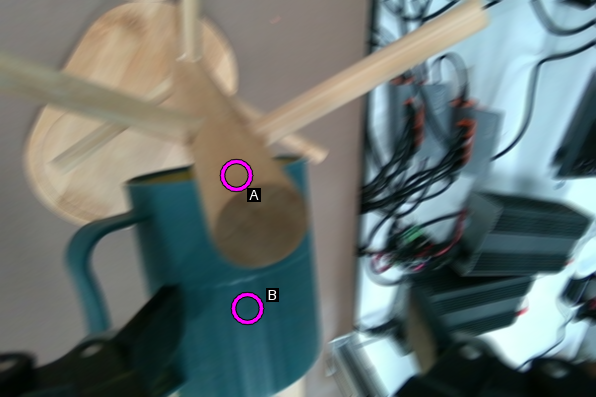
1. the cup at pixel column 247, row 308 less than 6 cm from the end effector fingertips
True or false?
true
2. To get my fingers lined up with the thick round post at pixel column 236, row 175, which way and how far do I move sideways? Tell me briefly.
Around 0.9 cm to the left.
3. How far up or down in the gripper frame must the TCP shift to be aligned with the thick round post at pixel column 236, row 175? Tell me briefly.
Estimate: 6.6 cm up.
